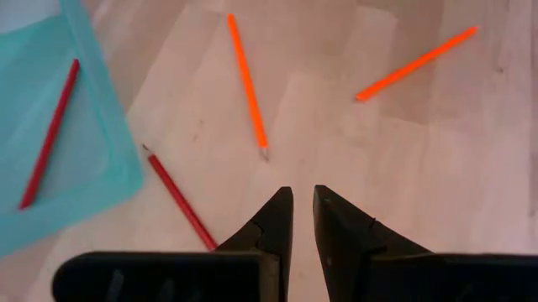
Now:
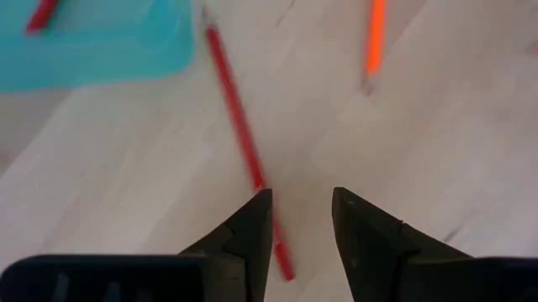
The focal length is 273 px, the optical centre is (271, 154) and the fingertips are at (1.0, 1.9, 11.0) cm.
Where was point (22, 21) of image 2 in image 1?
[15, 202]
